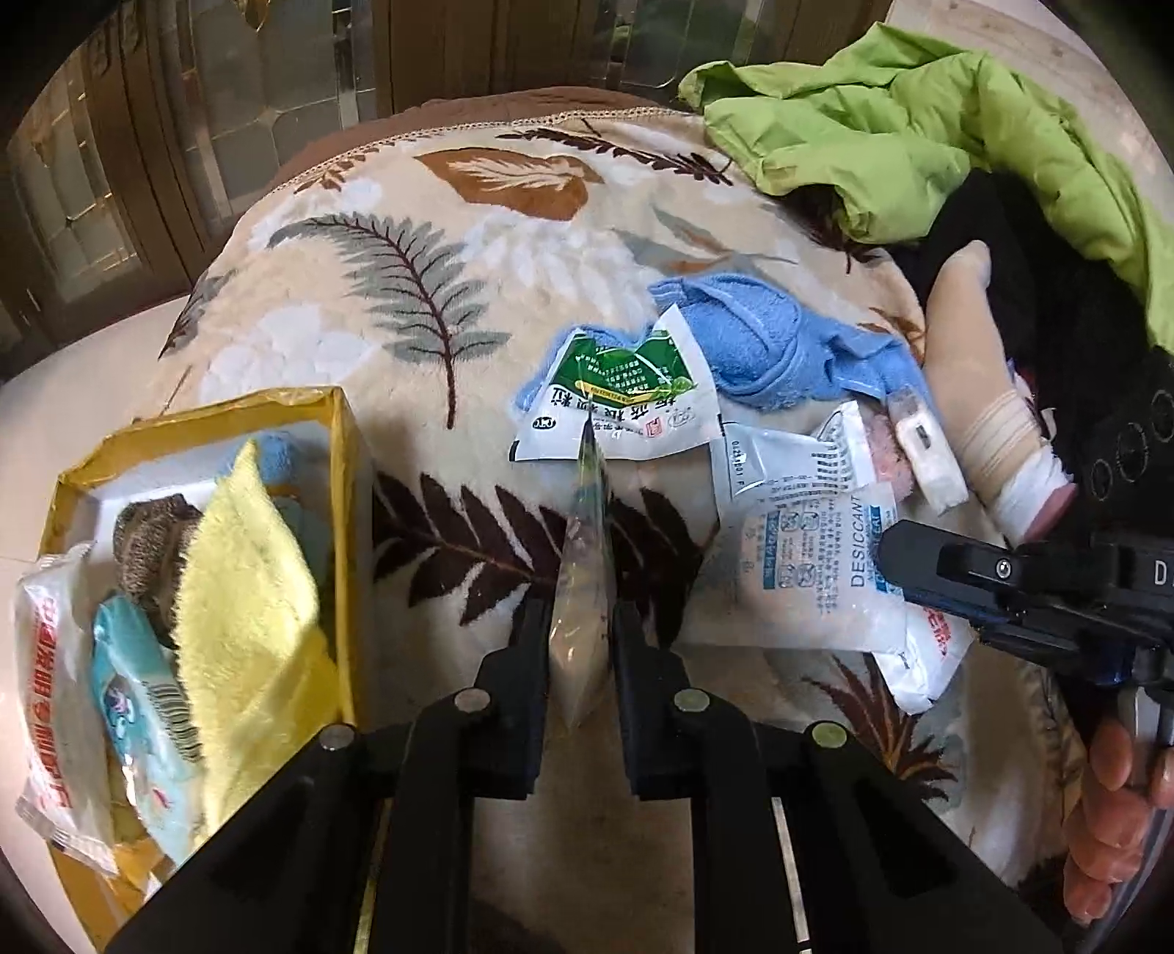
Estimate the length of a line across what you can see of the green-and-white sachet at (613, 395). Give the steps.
True size ≈ 7.5 cm
Opposite edges: (523, 420), (710, 370)
Size in the image = √((710 − 523)² + (420 − 370)²) = 194 px
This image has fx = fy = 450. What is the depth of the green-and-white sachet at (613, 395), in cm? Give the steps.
Depth = focal length × true size ÷ size in the image = 450 × 7.5 ÷ 194 = 17.4 cm
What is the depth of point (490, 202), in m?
0.25
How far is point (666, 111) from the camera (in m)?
0.33
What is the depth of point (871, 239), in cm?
28.0
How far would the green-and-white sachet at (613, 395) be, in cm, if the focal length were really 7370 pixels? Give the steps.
Depth = focal length × true size ÷ size in the image = 7370 × 7.5 ÷ 194 = 284.9 cm
